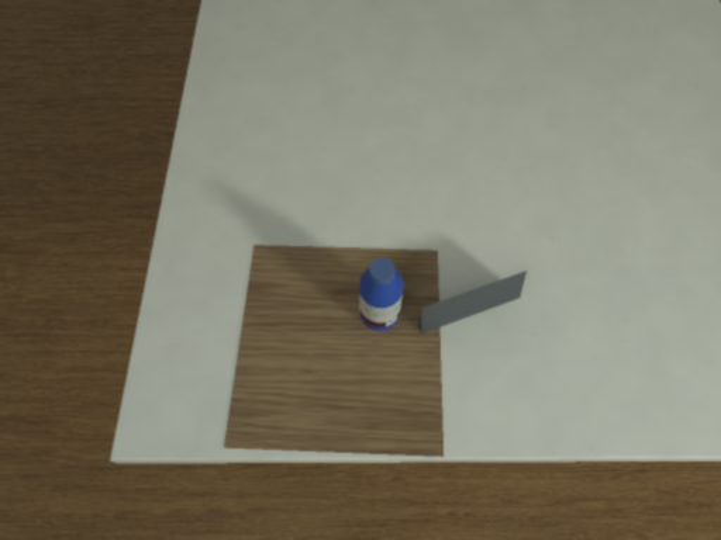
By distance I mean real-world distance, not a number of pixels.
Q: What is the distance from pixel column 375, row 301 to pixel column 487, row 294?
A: 0.168 m
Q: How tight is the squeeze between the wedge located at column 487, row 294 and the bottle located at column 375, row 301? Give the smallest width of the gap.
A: 0.028 m
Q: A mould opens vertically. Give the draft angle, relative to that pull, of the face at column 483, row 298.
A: 12°
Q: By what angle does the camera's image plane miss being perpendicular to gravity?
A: 27°
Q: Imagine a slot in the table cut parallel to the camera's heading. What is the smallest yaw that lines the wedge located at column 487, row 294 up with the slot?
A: 70°
